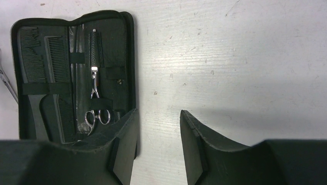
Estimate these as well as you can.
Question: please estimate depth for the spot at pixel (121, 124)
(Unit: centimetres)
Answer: 10.5cm

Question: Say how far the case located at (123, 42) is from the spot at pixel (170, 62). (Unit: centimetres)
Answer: 7.3cm

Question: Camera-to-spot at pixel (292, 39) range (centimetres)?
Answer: 17.2cm

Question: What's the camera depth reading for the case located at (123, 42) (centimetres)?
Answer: 23.4cm

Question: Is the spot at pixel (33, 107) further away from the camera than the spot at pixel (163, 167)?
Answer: Yes

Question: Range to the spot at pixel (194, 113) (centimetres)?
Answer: 21.7cm

